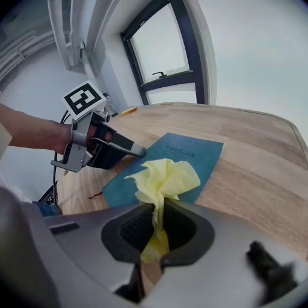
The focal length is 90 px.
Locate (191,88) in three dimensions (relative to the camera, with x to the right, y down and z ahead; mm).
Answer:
(331, -603, 689)

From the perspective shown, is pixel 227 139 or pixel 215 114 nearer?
pixel 227 139

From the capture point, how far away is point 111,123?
0.646m

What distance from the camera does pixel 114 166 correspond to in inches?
8.87

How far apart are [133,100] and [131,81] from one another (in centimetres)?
28.0

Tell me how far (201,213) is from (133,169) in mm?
146

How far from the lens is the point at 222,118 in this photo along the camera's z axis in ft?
0.802

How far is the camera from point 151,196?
0.093 meters

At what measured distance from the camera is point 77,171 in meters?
0.136

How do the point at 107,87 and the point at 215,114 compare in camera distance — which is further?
the point at 107,87

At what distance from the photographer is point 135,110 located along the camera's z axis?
0.706m

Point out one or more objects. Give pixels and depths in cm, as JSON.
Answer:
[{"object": "cloth", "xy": [165, 178], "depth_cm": 10.4}]

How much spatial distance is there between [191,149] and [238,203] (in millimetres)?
119

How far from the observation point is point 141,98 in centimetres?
127.2

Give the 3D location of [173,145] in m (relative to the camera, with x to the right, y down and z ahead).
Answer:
(0.043, -0.018, 0.195)

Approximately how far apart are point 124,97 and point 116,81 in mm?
246

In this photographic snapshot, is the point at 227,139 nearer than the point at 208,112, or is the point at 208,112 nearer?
the point at 227,139

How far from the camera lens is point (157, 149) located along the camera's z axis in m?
0.204
